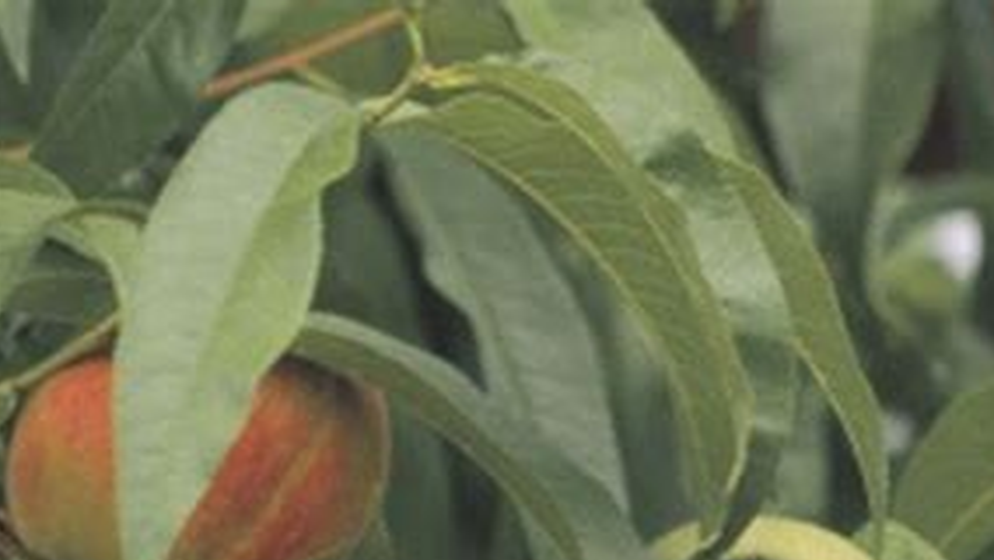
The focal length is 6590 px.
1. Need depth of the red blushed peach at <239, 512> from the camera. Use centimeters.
123.3
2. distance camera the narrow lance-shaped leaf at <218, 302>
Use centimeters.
111.4
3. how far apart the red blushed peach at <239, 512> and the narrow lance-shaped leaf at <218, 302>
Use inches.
4.9
